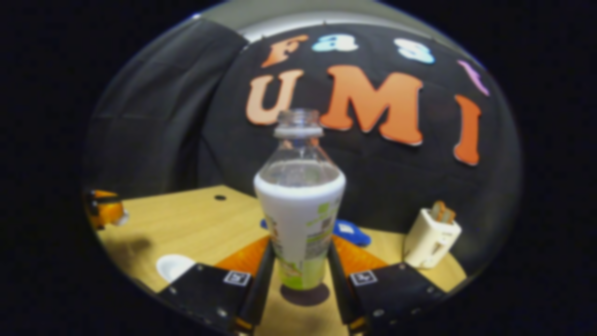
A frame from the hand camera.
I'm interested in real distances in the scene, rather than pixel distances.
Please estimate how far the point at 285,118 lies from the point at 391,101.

Roughly 15.3 in in a straight line.

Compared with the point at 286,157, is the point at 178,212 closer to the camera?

no

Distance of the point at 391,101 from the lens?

About 11.9 in from the camera.

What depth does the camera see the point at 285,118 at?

3.1 in from the camera.

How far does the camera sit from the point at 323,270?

It's roughly 4.8 in from the lens.

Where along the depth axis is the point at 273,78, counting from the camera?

It's 18.8 in away.

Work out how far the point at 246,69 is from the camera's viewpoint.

Estimated at 22.4 in.

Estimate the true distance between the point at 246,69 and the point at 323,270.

It comes to 35.7 in.

